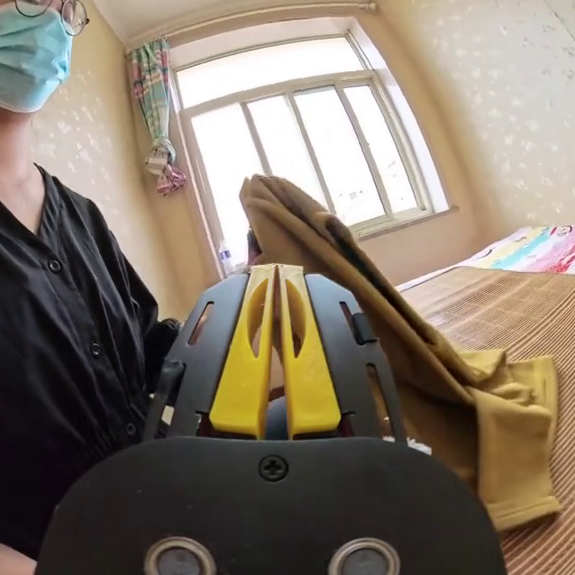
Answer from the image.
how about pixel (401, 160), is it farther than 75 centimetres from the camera Yes.
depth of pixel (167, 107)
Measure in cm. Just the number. 133.5
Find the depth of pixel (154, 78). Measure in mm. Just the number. 1260
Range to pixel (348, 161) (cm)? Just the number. 180.6
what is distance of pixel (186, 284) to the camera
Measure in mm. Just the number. 1668
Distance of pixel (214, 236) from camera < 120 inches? Yes.
